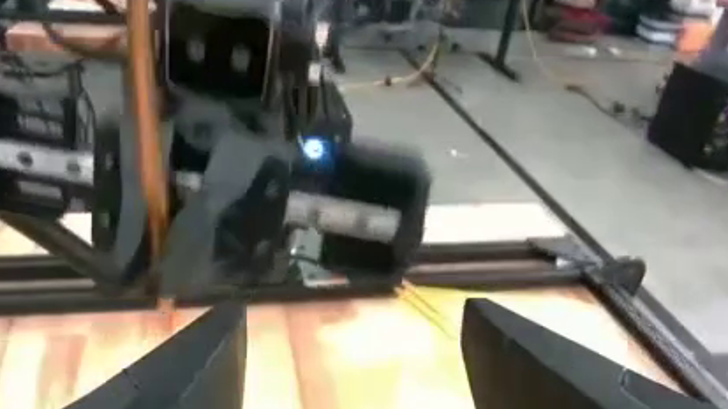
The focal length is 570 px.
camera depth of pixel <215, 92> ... 9 in
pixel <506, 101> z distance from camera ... 157 in
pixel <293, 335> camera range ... 21 in
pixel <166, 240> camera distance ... 7 in
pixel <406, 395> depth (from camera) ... 19 in
